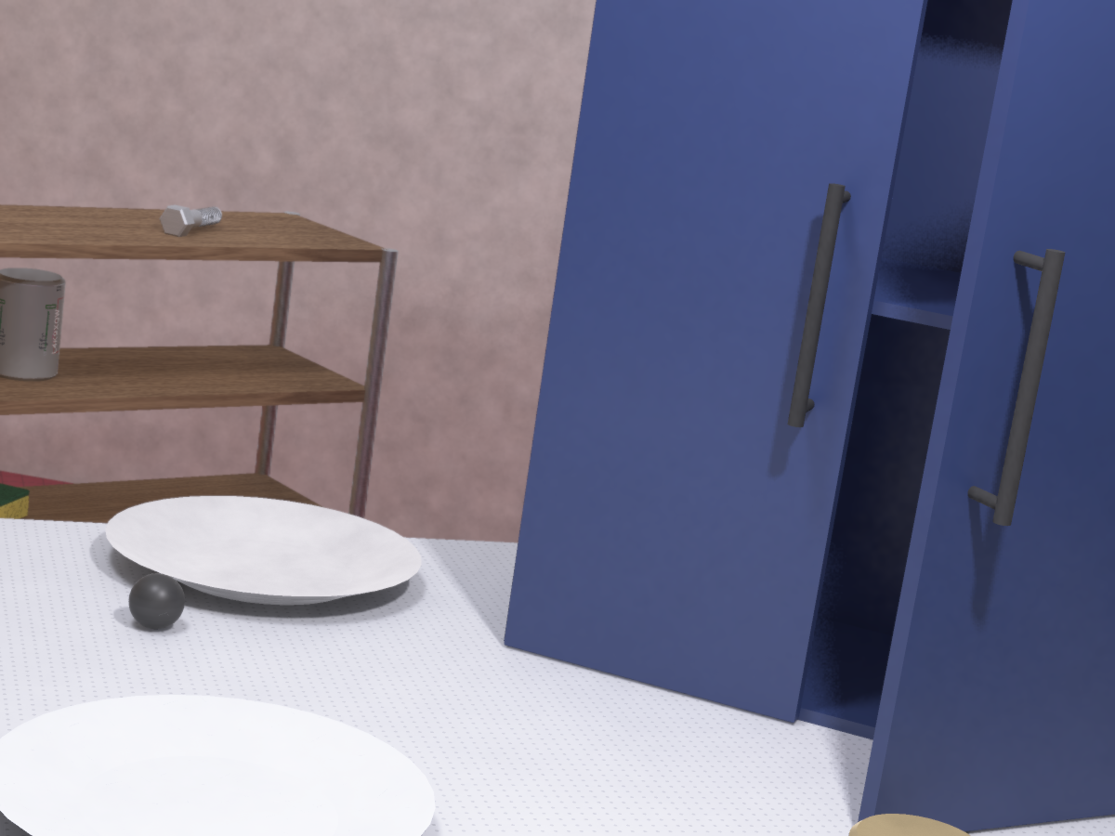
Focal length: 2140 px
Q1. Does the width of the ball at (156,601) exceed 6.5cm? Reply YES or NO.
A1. NO

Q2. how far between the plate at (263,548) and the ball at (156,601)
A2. 23cm

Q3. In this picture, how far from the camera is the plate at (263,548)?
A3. 173cm

